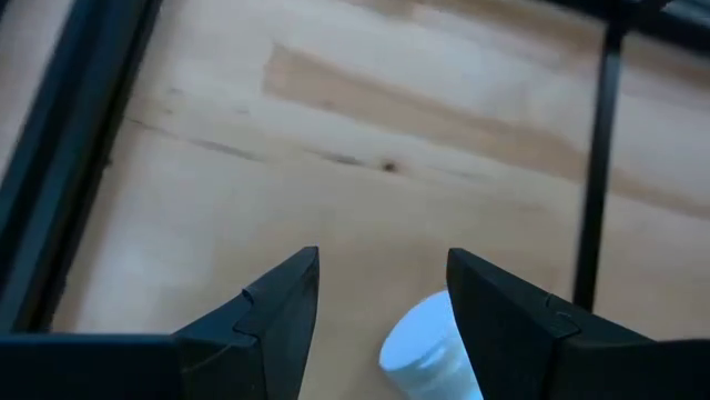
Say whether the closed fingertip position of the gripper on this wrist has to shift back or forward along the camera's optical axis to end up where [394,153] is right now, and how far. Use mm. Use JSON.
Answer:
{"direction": "forward", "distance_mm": 58}

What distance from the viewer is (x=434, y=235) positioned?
16.5cm

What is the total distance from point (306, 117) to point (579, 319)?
131mm

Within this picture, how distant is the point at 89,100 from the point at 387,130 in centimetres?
12.1

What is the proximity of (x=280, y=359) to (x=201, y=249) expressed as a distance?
9.5 cm

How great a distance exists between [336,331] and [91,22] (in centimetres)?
15.6

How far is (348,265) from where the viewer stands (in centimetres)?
15.6

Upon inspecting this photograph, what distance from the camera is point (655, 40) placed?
203 millimetres

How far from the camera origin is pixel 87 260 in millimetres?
139

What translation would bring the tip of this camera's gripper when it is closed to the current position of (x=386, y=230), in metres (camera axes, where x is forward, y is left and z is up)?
(0.052, -0.003, 0.007)

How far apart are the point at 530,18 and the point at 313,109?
12.9 cm

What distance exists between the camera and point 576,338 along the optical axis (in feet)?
0.19

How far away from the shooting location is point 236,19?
16.2cm

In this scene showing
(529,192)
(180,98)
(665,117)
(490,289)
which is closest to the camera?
(490,289)

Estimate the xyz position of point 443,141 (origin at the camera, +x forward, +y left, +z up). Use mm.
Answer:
(172, -41, 29)

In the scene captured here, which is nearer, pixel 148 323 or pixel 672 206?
pixel 148 323

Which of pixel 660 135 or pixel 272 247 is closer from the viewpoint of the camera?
pixel 272 247

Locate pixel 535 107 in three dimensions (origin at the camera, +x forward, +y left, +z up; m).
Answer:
(0.184, -0.091, 0.049)

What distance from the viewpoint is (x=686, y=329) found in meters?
0.18

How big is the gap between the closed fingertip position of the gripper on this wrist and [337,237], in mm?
51

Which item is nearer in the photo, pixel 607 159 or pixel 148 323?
pixel 148 323

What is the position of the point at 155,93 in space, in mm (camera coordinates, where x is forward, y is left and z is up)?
(151, 86, 46)

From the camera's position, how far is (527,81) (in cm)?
18.5

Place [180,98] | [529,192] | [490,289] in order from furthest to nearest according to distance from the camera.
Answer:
[529,192] > [180,98] > [490,289]

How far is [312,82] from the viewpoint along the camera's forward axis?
0.17 metres

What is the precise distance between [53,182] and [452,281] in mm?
141

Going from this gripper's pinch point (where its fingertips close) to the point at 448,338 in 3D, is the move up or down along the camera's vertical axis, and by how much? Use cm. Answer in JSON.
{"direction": "down", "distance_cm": 2.8}
